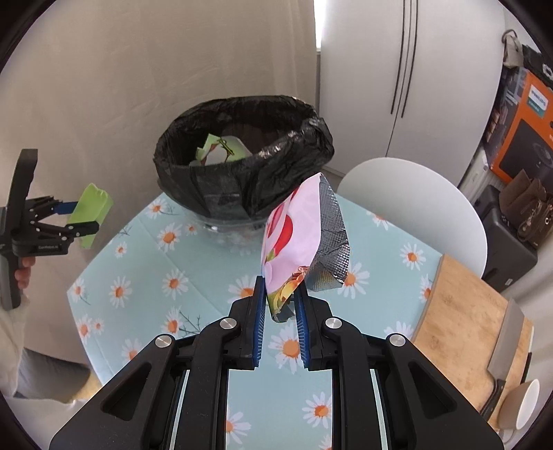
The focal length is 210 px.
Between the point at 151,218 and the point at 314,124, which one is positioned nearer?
the point at 314,124

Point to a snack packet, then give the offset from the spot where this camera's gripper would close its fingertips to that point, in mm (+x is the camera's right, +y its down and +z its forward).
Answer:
[294,235], offset (8, -34, -22)

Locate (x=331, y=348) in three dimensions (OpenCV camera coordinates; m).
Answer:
(0.021, 0.043, 0.068)

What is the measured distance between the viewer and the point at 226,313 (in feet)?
0.963

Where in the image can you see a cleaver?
(508, 332)

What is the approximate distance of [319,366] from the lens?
0.065 m

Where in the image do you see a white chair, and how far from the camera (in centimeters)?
[415,204], 37.7 centimeters

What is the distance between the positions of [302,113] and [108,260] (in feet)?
1.603

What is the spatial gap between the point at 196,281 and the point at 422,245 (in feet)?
1.342

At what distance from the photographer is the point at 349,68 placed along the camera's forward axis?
2.857 feet

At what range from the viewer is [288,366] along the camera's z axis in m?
0.243

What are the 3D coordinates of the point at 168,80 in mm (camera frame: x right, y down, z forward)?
(-325, -454, 468)

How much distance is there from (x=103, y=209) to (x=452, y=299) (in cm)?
54.5

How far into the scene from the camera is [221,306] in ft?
0.983

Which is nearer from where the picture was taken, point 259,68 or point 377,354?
point 377,354

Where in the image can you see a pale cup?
(522, 402)

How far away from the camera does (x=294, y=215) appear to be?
112 mm

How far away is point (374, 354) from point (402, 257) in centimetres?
31.7

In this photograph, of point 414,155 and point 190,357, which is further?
point 414,155

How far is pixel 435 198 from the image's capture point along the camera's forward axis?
1.141 ft

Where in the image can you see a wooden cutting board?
[463,318]

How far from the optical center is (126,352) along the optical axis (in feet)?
0.817
